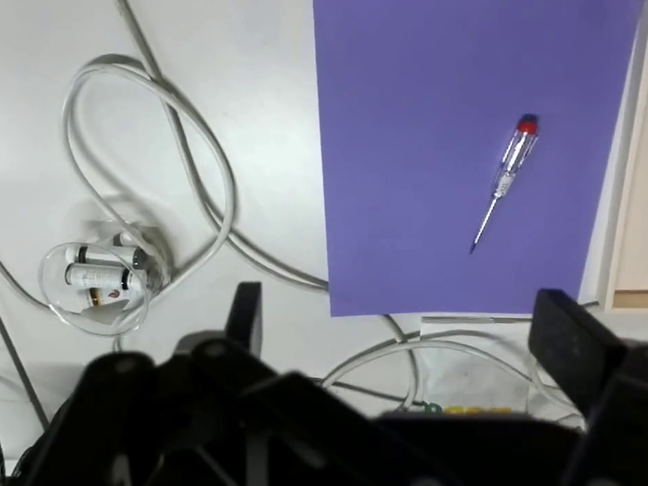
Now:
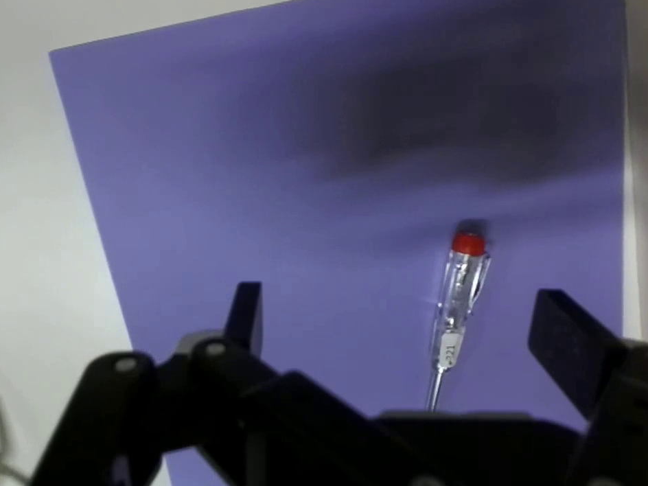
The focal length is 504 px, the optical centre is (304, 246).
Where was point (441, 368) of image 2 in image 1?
[497, 196]
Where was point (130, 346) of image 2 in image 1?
[320, 165]
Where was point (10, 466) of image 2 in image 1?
[235, 228]
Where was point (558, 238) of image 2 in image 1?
[578, 129]
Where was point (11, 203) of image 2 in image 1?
[271, 73]
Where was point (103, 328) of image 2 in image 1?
[309, 158]
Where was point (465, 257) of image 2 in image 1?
[523, 133]
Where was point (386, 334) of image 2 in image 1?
[469, 174]
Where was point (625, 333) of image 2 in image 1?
[604, 189]
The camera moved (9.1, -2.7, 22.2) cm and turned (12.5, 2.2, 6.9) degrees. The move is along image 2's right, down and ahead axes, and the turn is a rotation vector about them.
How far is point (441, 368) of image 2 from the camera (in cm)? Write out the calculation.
Same point in image 1: (497, 196)
Lens distortion: small
Corrected for the turn = (497, 196) rotated by (-12.5, -2.2, -6.9) degrees = (474, 285)
Disparity in y = 285 - 368 = -83 px
Pixels from centre = 285 - 246 = 39 px
Depth = (focal length × move down - pixels from centre × move ahead) / disparity = (504 × (-2.7) - 39 × 22.2) / (-83) = (-1360.8 - 865.8) / (-83) = -2226.6 / (-83) = 26.8 cm
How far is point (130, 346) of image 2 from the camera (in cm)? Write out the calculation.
Same point in image 1: (320, 165)
Lens distortion: small
Corrected for the turn = (320, 165) rotated by (-12.5, -2.2, -6.9) degrees = (297, 275)
Disparity in x = 297 - 130 = 167 px
Pixels from centre = 297 - 304 = -7 px
Depth = (focal length × move right - pixels from centre × move ahead) / disparity = (504 × 9.1 - (-7) × 22.2) / 167 = (4586.4 - (-155.4)) / 167 = 4741.8 / 167 = 28.4 cm
